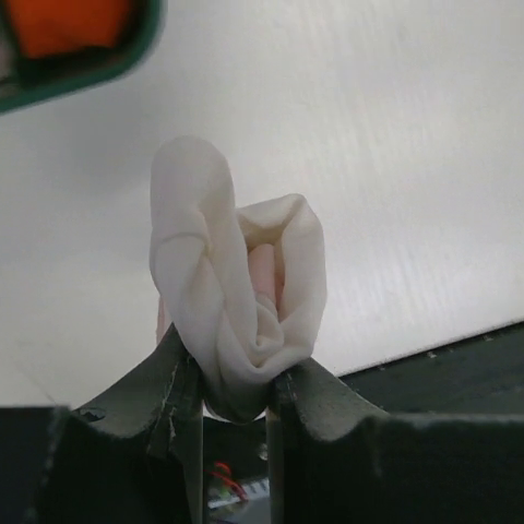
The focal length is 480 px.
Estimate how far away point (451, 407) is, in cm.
41.1
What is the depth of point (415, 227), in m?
0.31
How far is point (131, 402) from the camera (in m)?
0.08
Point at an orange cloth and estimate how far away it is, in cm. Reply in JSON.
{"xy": [59, 26], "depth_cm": 18.4}
